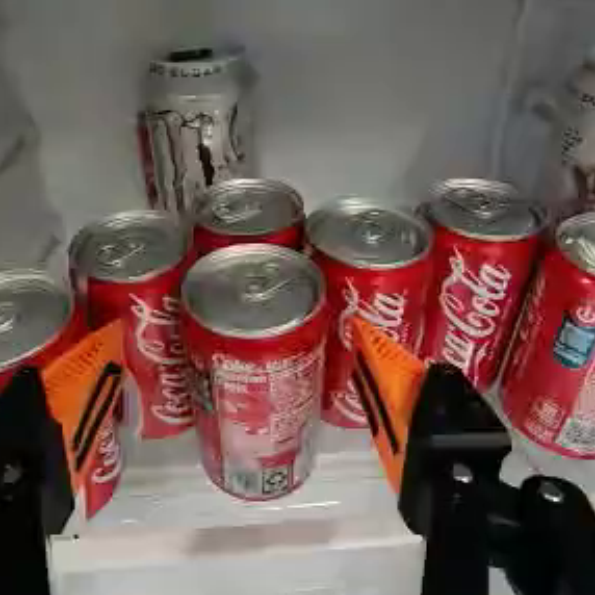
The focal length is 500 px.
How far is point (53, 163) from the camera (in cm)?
39.2
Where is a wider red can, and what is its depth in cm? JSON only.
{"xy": [242, 211], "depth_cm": 23.1}
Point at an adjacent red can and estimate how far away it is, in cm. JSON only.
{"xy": [371, 246], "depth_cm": 20.7}
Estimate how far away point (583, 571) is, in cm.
9.6
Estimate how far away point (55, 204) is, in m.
0.406
